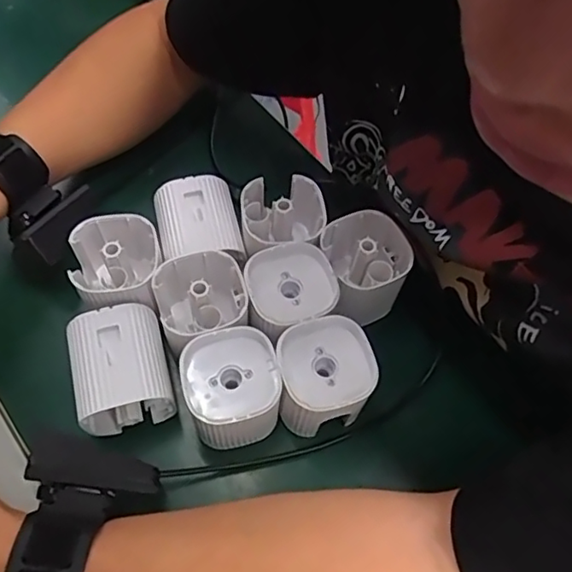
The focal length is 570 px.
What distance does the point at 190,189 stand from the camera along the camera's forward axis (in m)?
0.390

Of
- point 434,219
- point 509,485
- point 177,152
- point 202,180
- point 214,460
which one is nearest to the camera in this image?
point 509,485

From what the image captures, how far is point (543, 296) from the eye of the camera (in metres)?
0.280

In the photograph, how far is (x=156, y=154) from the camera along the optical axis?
1.525 feet

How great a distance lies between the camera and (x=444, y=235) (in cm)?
31.7

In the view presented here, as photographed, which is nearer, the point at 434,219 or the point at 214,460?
the point at 434,219

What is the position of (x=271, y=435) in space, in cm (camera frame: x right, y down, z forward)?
(-0.9, 9.5, 36.1)

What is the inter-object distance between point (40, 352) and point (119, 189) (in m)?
0.138

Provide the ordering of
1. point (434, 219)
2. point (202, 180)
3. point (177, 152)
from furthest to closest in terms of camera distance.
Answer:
point (177, 152)
point (202, 180)
point (434, 219)

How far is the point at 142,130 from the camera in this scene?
44.2 centimetres

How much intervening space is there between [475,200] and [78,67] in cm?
28.9

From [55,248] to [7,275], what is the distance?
7.5 centimetres

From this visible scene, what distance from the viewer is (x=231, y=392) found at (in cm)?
32.4

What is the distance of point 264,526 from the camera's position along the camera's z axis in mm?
288

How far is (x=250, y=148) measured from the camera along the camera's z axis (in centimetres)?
50.1

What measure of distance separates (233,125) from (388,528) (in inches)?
14.50

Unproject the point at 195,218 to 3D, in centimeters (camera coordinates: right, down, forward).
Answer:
(-6.0, -4.5, 37.9)

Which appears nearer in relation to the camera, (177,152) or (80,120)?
(80,120)

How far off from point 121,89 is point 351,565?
0.346 m

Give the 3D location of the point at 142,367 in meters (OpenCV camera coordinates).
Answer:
(-0.083, 0.047, 0.329)

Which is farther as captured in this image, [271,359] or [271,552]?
[271,359]

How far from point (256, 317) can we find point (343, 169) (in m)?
0.170

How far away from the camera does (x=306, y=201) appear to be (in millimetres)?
394
